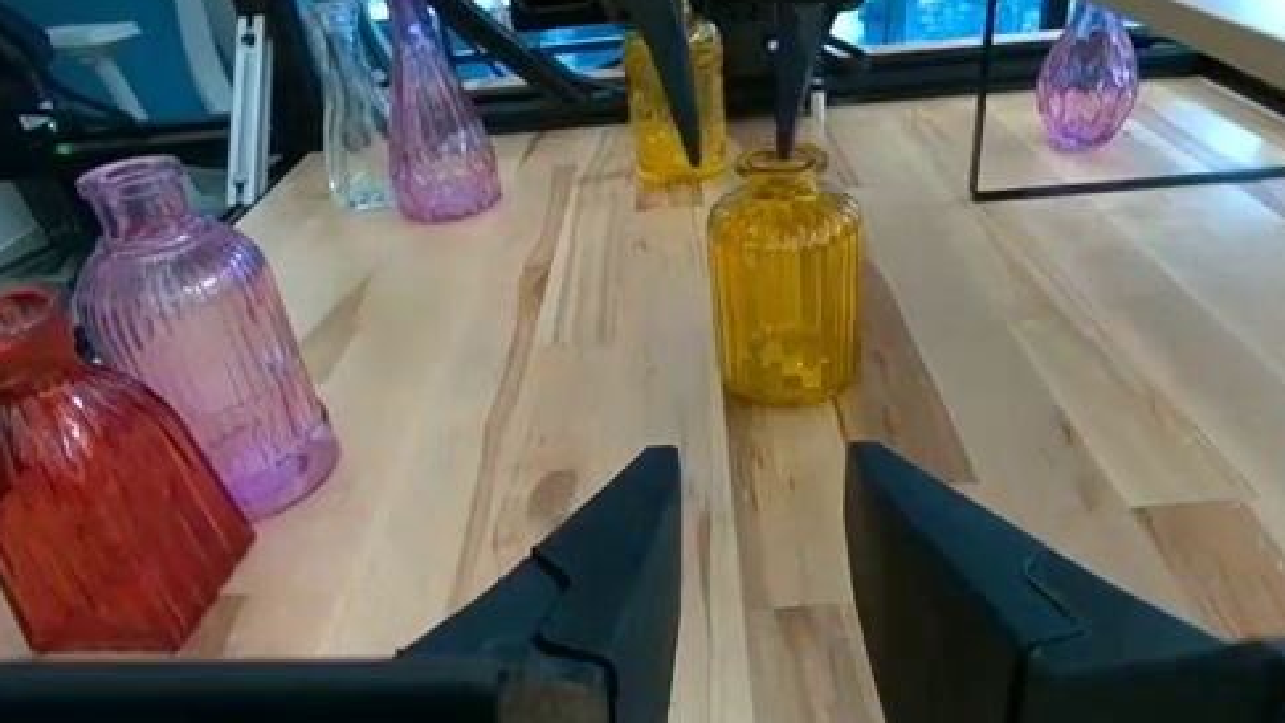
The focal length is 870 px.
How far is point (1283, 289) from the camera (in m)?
0.398
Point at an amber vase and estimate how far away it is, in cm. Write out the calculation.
Location: (788, 223)
Edge pixels: (784, 157), (784, 401)
Size in pixels = 401 − 157 = 244 px
Physical size ≈ 9.6 cm
Distance from the camera = focal length × physical size ÷ size in pixels = 870 × 9.6 ÷ 244 = 34.2 cm
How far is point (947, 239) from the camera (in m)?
0.474
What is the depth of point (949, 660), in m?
0.074
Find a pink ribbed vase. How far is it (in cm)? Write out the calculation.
Location: (176, 300)
Edge pixels: (99, 215), (333, 468)
Size in pixels = √((333 − 99)² + (468 − 215)²) = 345 px
Physical size ≈ 12.0 cm
Distance from the camera = focal length × physical size ÷ size in pixels = 870 × 12.0 ÷ 345 = 30.3 cm
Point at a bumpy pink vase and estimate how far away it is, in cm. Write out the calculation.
Location: (1087, 75)
Edge pixels: (1047, 61), (1132, 103)
Size in pixels = √((1132 − 1047)² + (103 − 61)²) = 95 px
Physical size ≈ 6.0 cm
Distance from the camera = focal length × physical size ÷ size in pixels = 870 × 6.0 ÷ 95 = 54.9 cm
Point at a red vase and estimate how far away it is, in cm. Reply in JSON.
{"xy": [104, 520], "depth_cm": 25.3}
